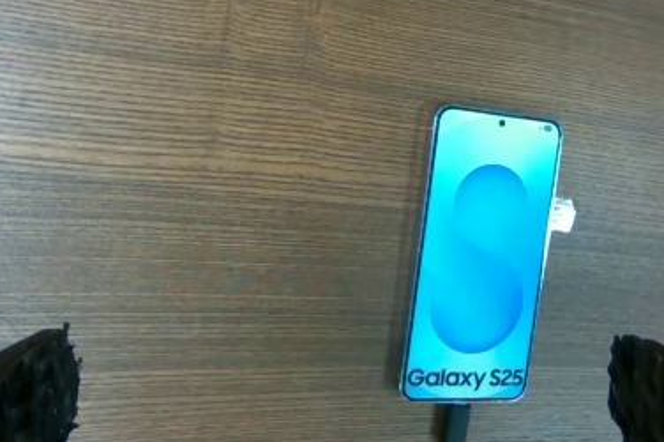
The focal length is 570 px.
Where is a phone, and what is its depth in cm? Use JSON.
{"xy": [497, 151], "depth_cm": 28.1}
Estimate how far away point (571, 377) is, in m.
0.31
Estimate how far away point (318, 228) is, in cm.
26.8
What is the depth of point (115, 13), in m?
0.24
